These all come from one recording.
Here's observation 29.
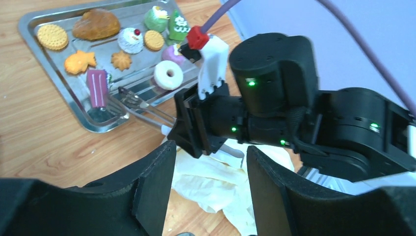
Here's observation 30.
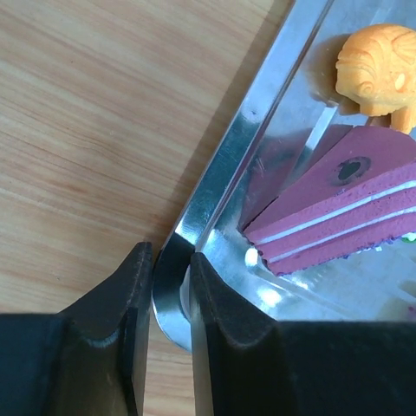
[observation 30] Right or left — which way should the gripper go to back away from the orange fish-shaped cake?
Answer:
left
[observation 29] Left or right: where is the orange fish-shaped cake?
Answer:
left
